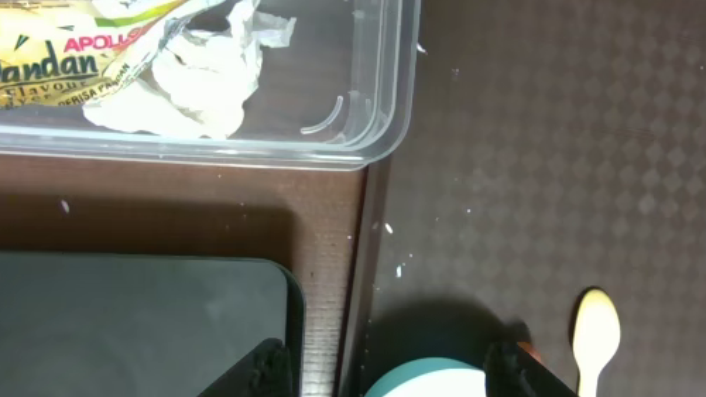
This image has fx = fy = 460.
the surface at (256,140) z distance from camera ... 26.8 cm.
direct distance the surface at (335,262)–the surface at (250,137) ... 8.8 cm.
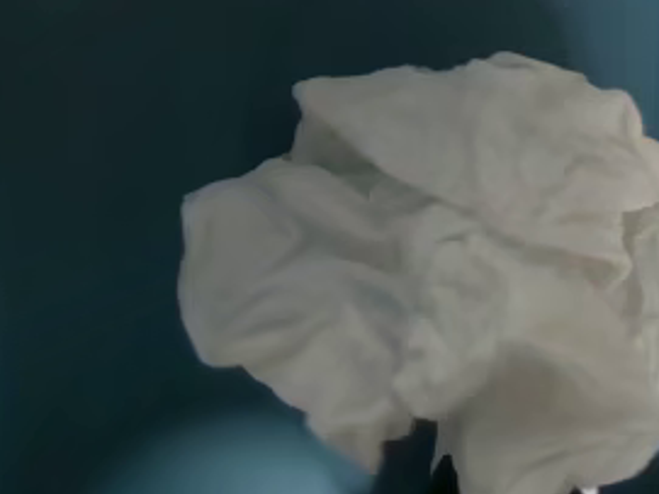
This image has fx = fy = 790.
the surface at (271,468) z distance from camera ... 12.0 cm.
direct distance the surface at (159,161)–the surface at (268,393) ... 3.6 cm.
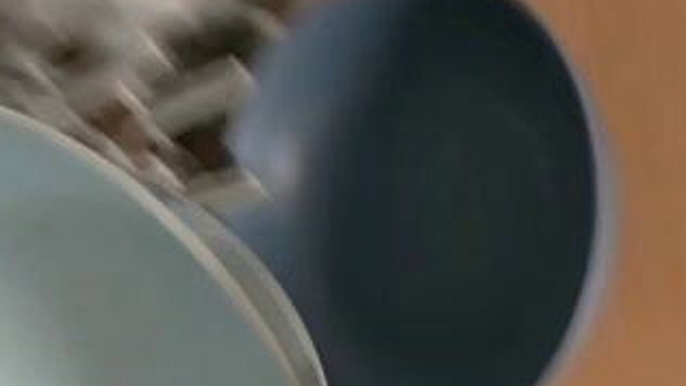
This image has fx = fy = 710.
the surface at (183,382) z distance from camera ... 12.4 cm.
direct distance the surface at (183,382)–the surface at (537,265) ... 18.6 cm.
